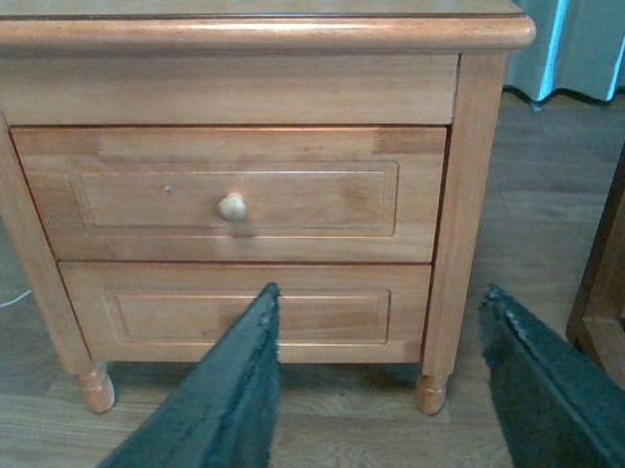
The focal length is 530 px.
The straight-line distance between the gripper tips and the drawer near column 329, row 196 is 38.6 centimetres.
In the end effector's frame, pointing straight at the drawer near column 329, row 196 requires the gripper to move down.
